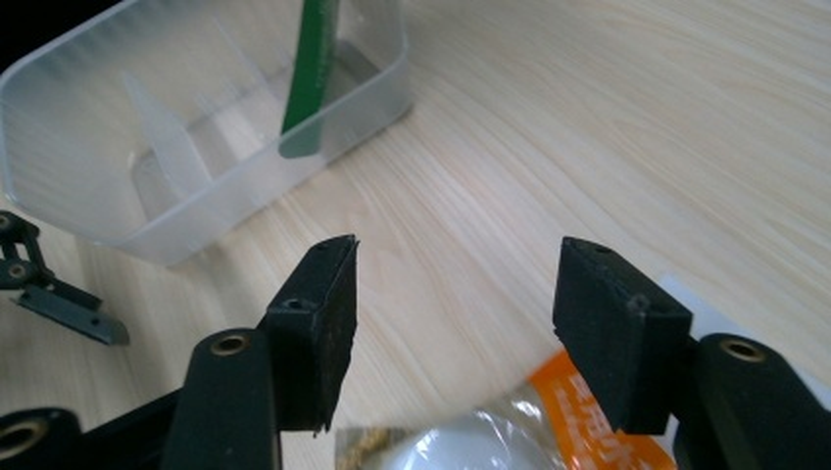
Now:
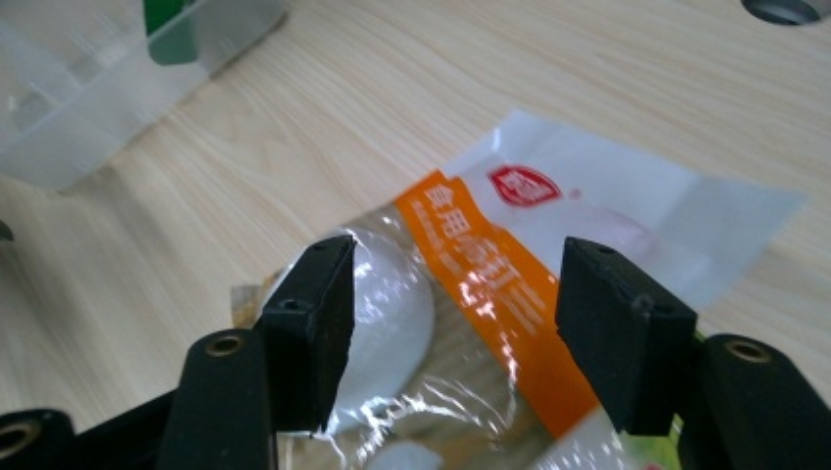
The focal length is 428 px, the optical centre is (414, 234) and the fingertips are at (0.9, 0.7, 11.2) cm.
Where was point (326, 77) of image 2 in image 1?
[450, 187]
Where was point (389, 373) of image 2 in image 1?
out of view
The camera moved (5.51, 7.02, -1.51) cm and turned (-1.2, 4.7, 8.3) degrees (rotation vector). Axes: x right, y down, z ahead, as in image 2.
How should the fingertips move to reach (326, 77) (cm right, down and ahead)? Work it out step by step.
In image 1: (450, 187)
Lens distortion: small
Corrected for the turn = (450, 187) rotated by (1.2, -4.7, -8.3) degrees = (407, 176)
Shift in y = 176 - 77 = 99 px
Pixels from centre = 176 - 234 = -58 px
Depth = (focal length * move down - pixels from centre * move ahead) / shift = (428 * 7.02 - (-58) * (-1.51)) / 99 = (3004.56 - 87.58) / 99 = 2916.98 / 99 = 29.5 cm
Right of the camera = (x - centre x) * depth / focal length = (326 - 414) * 29.5 / 428 = -6.1 cm
Down from the camera = (y - centre y) * depth / focal length = (77 - 234) * 29.5 / 428 = -10.8 cm
Offset = (right, down, depth) - fingertips = (-6.1, -10.8, 29.5) - (0.9, 0.7, 11.2) = (-7.0, -11.5, 18.3) cm
Would closing now pinch that exact spot? no
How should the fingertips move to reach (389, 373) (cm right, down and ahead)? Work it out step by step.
In image 1: out of view, so can't triangulate
Estimated depth ~ 15.6 cm
Right of the camera = (x - centre x) * depth / focal length = (389 - 414) * 15.6 / 428 = -0.9 cm
Down from the camera = (y - centre y) * depth / focal length = (373 - 234) * 15.6 / 428 = 5.1 cm
Offset = (right, down, depth) - fingertips = (-0.9, 5.1, 15.6) - (0.9, 0.7, 11.2) = (-1.8, 4.4, 4.4) cm
Would closing now pinch that exact spot? no
